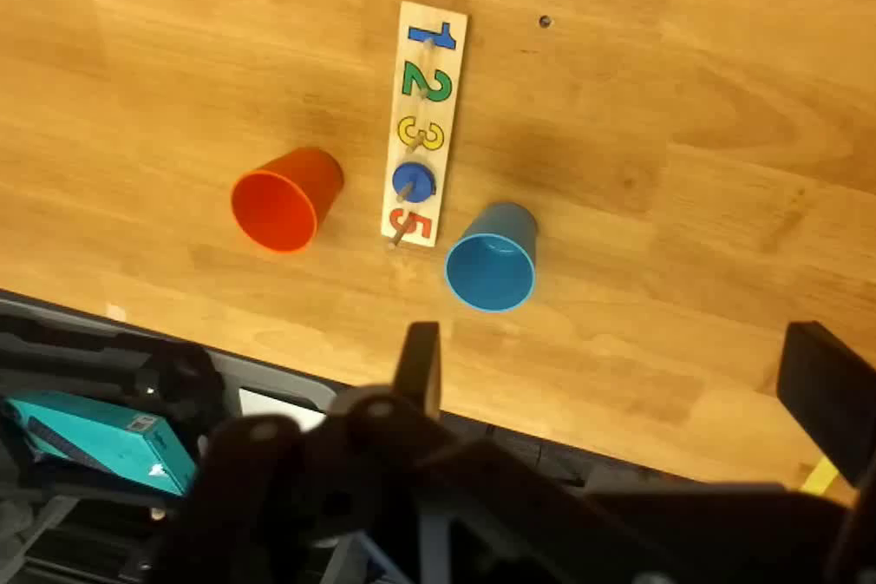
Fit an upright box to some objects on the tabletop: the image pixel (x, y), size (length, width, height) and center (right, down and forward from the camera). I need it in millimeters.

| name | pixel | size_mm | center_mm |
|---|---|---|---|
| orange cup | [282, 204] | [81, 75, 84] | [-130, -91, 587] |
| blue cup | [491, 268] | [80, 77, 85] | [53, -37, 563] |

